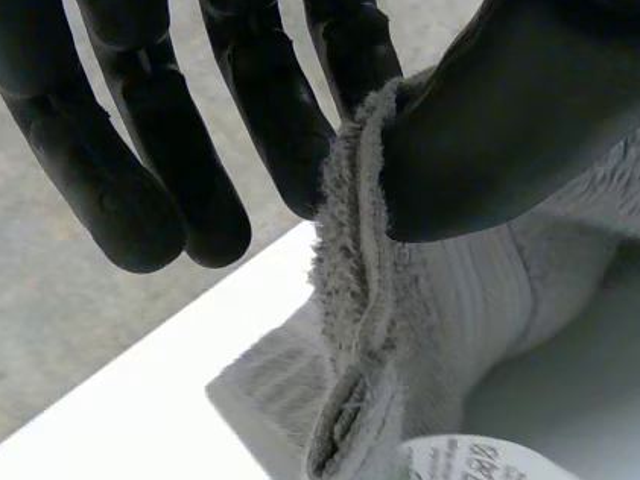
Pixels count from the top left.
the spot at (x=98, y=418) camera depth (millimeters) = 538
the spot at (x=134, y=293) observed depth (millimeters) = 646
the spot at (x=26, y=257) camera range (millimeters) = 602
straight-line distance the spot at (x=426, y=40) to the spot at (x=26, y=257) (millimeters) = 523
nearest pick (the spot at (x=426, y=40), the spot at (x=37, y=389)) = spot at (x=37, y=389)
